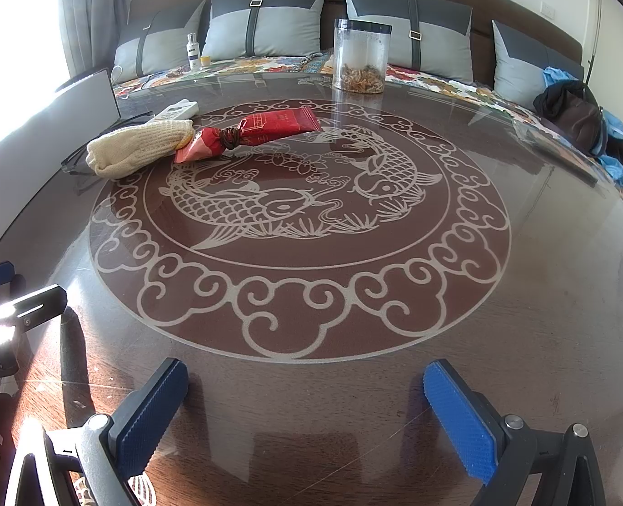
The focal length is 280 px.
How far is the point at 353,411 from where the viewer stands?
0.322 feet

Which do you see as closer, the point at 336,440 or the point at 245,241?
the point at 336,440

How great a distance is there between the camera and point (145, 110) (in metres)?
0.363

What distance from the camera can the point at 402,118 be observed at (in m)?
0.299

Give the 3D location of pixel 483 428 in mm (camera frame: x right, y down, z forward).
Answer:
(51, 49, 58)

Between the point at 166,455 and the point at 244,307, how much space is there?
79mm

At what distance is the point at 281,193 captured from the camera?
187mm

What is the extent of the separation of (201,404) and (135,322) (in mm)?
58

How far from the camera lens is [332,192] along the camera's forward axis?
0.189 m

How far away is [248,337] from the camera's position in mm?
119

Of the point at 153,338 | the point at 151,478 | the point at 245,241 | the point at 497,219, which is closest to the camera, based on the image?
the point at 151,478

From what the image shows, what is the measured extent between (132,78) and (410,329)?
164.9 centimetres

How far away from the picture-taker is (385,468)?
0.081 metres

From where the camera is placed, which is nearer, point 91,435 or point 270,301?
point 91,435

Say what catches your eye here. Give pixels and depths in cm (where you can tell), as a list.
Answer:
- small bottle [193, 50]
- dark bag [577, 114]
- brown band [229, 138]
- cream knitted glove [140, 146]: 19.5 cm

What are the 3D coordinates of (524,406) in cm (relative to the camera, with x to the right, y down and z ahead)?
(10.7, 7.2, 9.2)

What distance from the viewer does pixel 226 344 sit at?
0.116 meters

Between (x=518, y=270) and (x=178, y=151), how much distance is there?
276 millimetres
